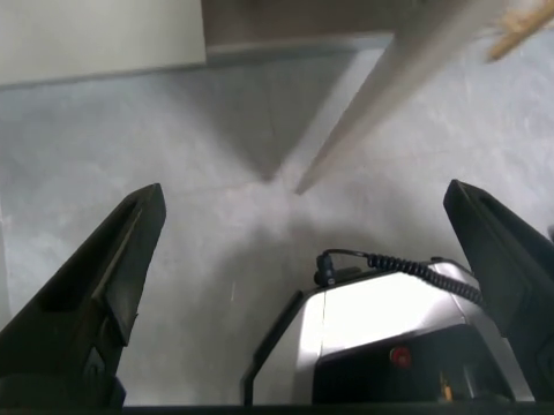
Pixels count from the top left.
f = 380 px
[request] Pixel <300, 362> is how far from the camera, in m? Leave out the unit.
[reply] 0.519
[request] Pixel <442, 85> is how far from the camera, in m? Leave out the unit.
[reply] 0.912
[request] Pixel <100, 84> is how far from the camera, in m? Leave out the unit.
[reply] 0.786
